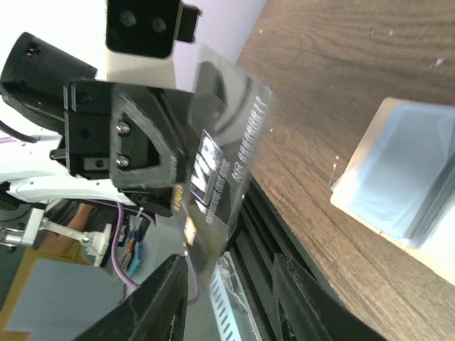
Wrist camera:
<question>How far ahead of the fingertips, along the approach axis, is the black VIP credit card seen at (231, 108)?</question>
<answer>17 mm.</answer>
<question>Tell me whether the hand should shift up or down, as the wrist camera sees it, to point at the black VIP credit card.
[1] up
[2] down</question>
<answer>1</answer>
